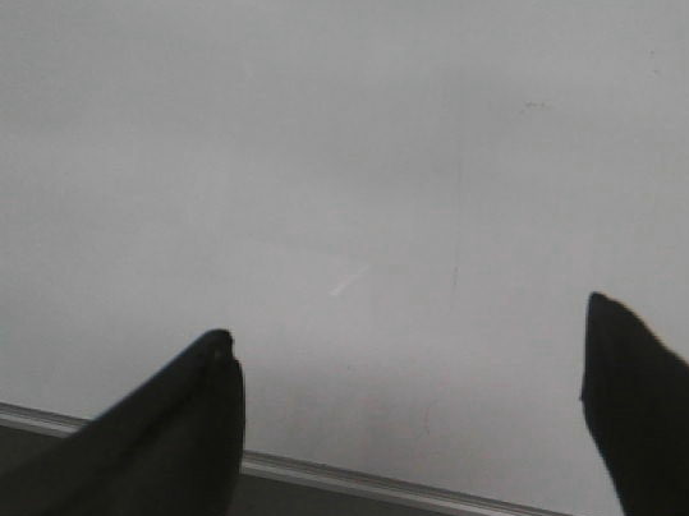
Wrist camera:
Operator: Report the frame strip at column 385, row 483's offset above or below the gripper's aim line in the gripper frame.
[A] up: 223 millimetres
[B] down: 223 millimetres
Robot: B
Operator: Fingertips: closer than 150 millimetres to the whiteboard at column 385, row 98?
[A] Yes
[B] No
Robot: B
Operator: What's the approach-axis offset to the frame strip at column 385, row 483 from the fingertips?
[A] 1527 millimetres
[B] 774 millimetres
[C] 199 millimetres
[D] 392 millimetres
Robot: C
